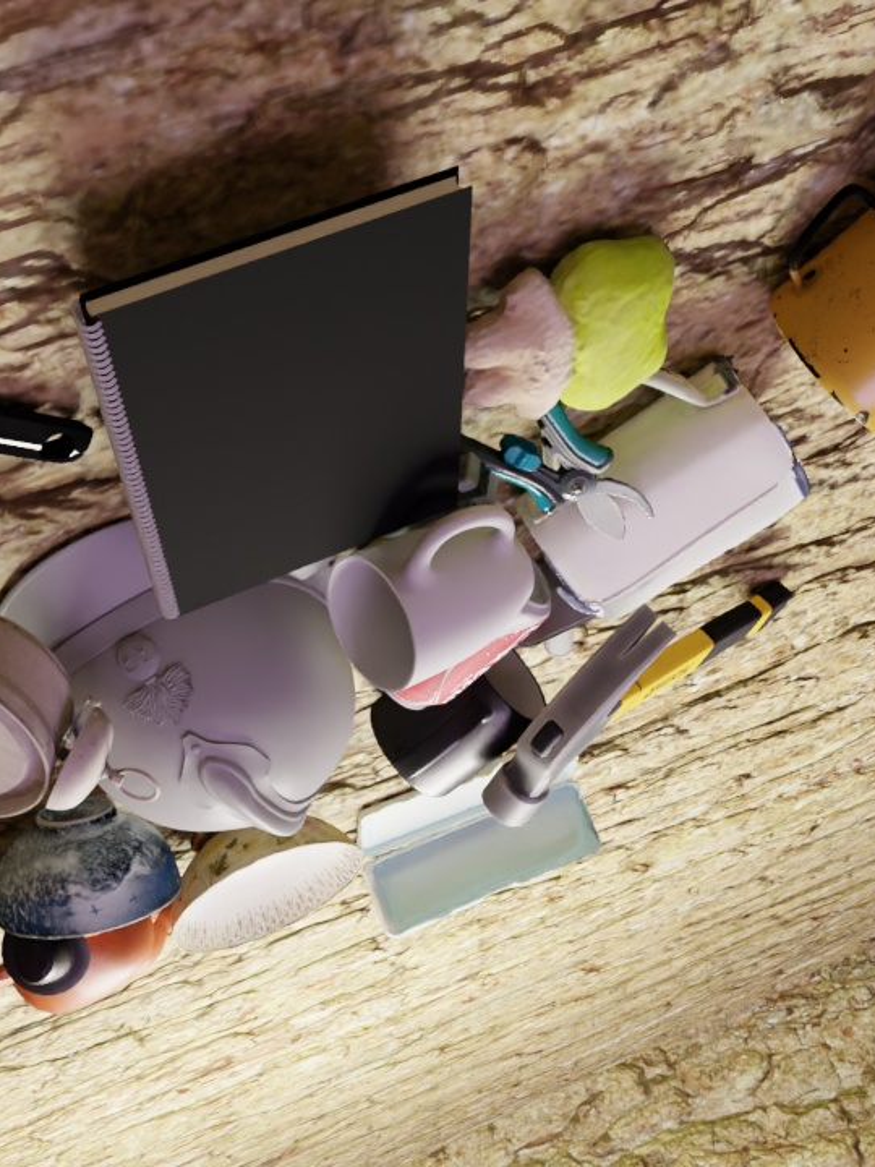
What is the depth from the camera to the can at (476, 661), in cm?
87.3
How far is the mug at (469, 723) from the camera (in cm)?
94.3
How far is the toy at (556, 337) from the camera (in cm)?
69.5
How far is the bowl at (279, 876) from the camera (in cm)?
104.0
